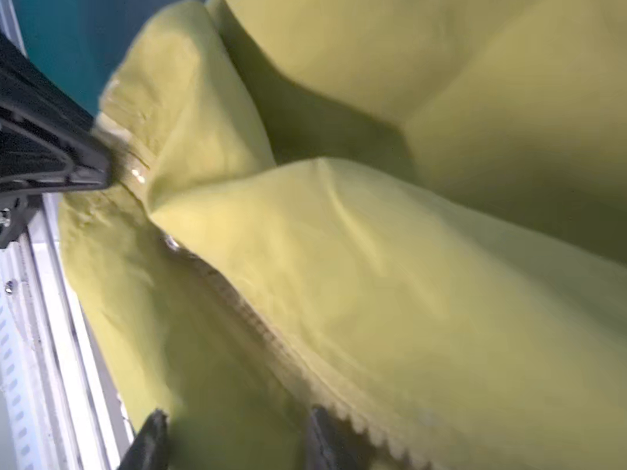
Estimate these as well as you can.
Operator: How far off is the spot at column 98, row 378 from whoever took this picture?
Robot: 208 mm
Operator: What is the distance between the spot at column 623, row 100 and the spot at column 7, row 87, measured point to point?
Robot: 152 mm
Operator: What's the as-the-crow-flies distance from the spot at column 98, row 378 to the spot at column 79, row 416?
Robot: 32 mm
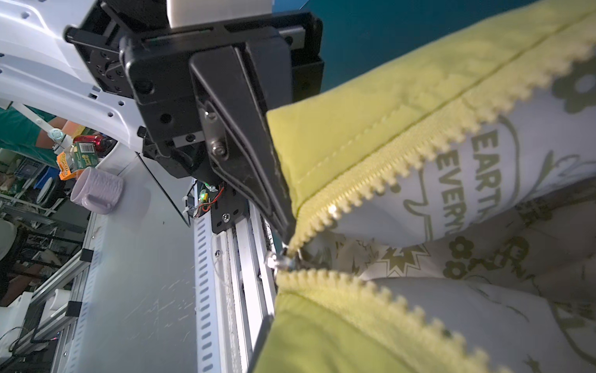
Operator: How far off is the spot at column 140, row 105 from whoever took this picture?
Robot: 115 mm
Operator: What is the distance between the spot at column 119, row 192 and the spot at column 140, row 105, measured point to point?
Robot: 676 mm
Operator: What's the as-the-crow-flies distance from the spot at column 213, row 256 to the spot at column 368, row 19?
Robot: 411 mm
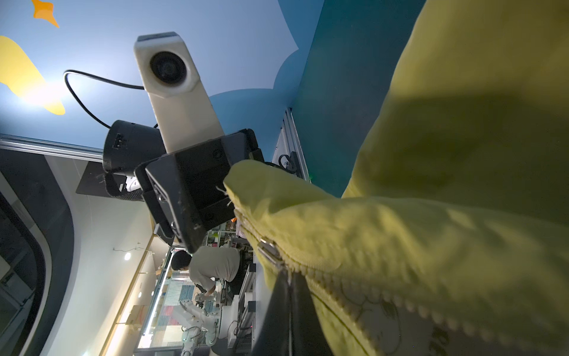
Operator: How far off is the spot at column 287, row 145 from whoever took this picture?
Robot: 563 mm
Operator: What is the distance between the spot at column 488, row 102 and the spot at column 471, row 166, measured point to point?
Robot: 35 mm
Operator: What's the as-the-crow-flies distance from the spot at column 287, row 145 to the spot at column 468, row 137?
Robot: 458 mm
